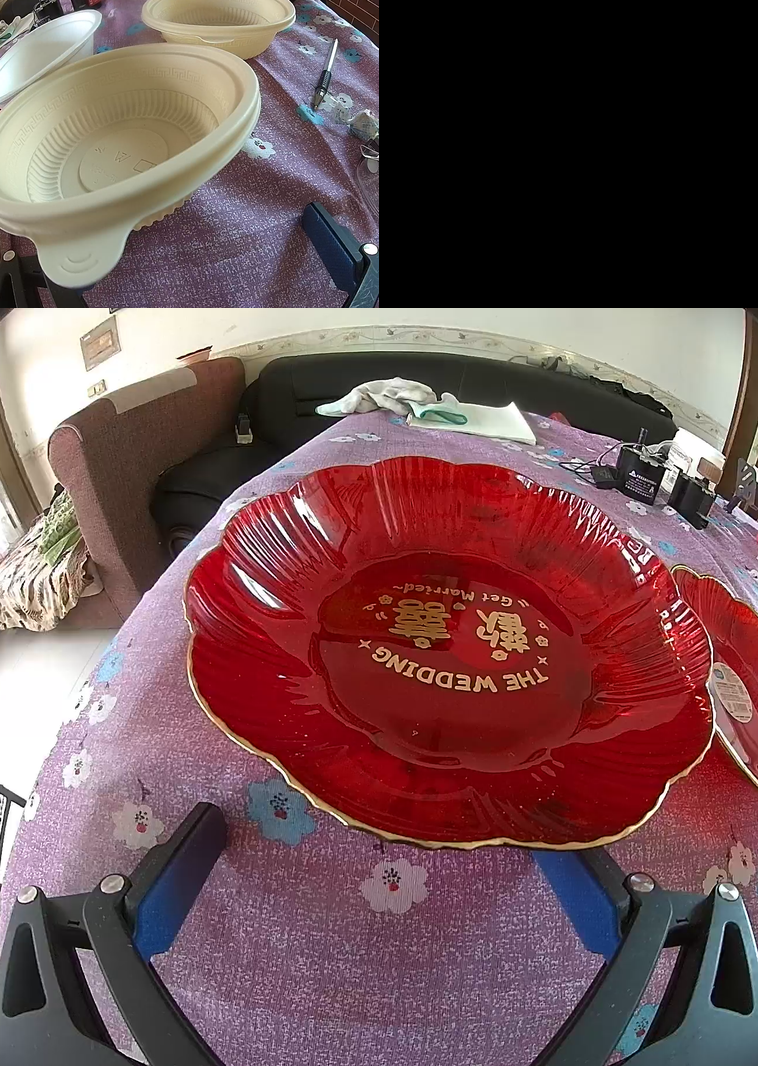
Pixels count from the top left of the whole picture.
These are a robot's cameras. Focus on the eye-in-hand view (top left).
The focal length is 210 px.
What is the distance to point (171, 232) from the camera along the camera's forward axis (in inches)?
4.34

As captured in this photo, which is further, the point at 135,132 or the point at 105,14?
the point at 105,14

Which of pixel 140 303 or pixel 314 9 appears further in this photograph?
pixel 314 9

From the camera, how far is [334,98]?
14.4cm

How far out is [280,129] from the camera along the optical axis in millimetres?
135

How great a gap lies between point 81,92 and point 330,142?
0.178 metres

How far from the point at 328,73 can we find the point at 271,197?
134mm

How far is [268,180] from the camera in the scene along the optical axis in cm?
11.8

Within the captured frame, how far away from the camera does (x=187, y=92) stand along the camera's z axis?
0.131 m

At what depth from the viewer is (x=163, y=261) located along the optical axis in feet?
0.336

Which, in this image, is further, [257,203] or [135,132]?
[135,132]

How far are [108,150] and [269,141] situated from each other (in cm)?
10.4

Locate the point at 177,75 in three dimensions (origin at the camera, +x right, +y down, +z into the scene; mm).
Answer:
(-9, -50, 129)

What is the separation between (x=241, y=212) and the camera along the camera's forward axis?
111mm

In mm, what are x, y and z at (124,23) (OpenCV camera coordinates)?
(-94, -173, 239)

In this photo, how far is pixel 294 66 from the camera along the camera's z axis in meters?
0.171

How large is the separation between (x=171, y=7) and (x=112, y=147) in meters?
0.169
